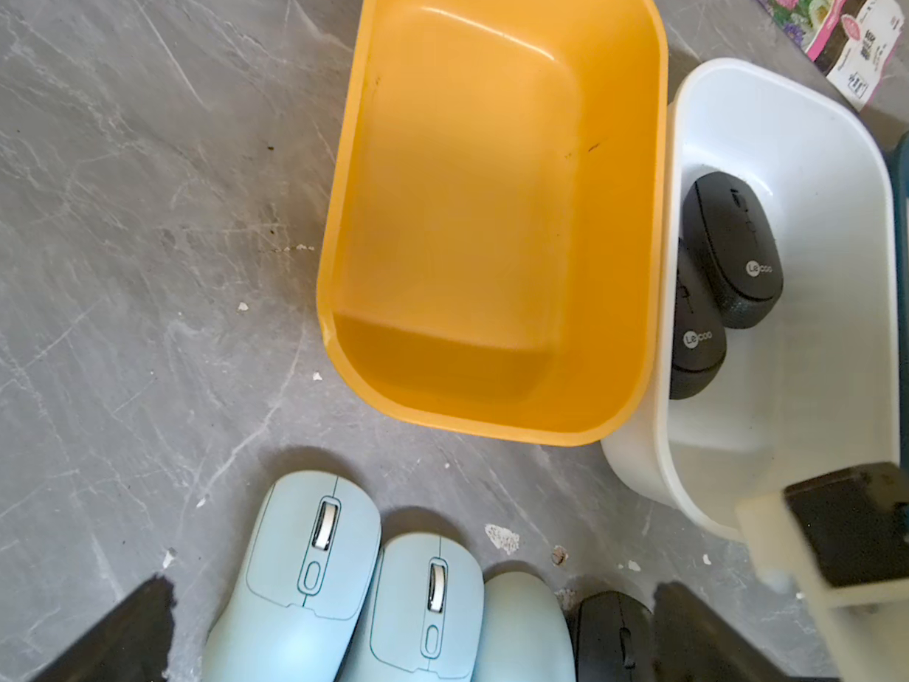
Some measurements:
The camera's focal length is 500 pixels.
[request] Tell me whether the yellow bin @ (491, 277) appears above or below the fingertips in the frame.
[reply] Above.
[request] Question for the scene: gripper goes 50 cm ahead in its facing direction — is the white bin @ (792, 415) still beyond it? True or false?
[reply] False.
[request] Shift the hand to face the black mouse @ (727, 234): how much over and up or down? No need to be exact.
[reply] 20 cm right, 0 cm up.
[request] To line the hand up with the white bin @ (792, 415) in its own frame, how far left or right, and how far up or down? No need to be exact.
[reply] 25 cm right, 10 cm down.
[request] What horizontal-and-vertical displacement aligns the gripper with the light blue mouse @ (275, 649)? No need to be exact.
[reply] 5 cm left, 11 cm down.
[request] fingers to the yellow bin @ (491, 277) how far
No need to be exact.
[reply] 21 cm.
